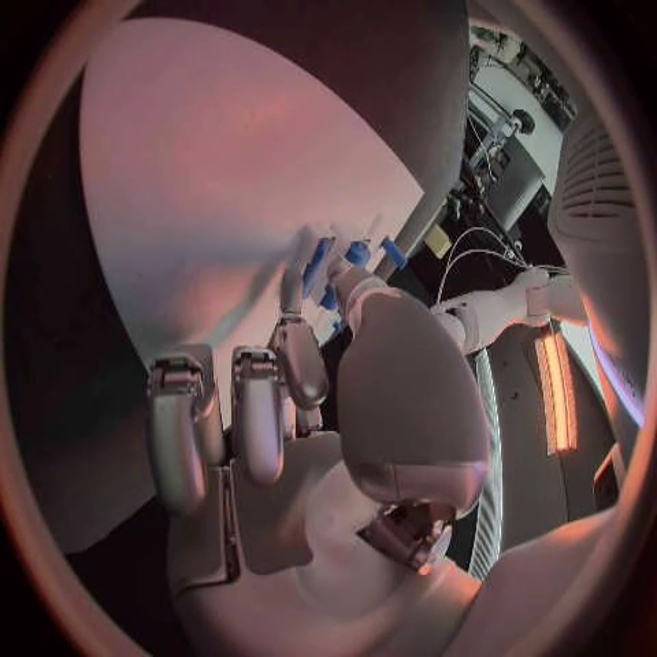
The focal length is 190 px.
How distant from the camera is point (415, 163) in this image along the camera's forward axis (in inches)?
6.75

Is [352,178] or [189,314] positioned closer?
[189,314]

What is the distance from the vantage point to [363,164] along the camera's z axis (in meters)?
0.112

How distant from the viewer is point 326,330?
1.305 feet

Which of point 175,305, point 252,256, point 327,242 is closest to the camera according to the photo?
point 175,305

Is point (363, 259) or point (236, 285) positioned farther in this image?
point (363, 259)

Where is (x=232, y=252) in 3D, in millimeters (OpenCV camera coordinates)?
(-47, -31, 84)

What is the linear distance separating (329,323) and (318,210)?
263 mm

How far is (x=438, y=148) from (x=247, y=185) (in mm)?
280

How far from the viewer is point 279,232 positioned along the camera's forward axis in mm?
101

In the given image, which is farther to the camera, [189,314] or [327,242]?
[327,242]

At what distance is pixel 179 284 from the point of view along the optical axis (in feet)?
0.226

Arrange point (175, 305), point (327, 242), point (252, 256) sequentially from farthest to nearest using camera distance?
point (327, 242)
point (252, 256)
point (175, 305)

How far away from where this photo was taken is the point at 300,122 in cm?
6.2

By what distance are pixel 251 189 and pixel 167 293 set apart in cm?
5.3

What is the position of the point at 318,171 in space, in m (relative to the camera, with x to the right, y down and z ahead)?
(-0.003, -0.071, 0.090)

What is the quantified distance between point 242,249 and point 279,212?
0.025m

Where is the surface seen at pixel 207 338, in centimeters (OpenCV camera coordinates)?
(-7.7, 0.6, 10.8)

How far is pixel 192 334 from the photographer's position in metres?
0.094

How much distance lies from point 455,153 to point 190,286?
1.534 feet

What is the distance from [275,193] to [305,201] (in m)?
0.024

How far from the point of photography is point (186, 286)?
2.87 inches

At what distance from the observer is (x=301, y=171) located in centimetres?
8.2
